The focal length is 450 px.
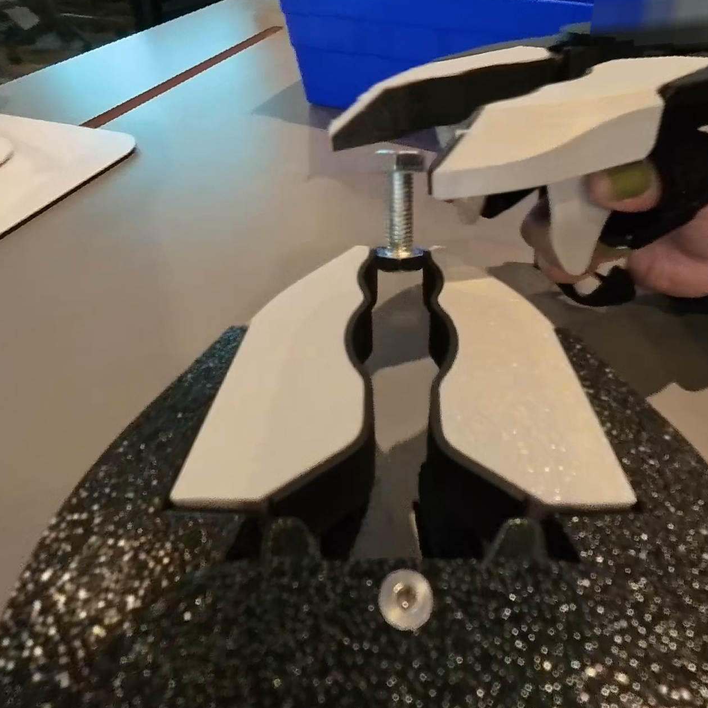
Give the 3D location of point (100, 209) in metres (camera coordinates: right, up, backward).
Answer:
(-0.168, 0.100, -0.310)

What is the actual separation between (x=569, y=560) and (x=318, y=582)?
0.033m

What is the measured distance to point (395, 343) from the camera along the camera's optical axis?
0.721ft

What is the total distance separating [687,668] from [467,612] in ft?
0.071

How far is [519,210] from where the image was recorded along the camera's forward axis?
28.0cm

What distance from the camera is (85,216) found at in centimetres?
30.7

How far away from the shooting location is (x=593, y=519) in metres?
0.063

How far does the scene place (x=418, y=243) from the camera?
0.265 m

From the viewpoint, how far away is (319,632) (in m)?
0.053

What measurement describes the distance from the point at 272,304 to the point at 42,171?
0.341 metres

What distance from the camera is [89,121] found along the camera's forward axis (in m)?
0.402

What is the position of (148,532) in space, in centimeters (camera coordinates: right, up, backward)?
(-2.6, -2.2, -6.7)

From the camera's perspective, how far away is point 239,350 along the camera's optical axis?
93mm

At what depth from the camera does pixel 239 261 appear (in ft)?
0.873

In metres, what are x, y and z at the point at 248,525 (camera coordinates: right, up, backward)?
(-0.014, -0.022, -0.068)
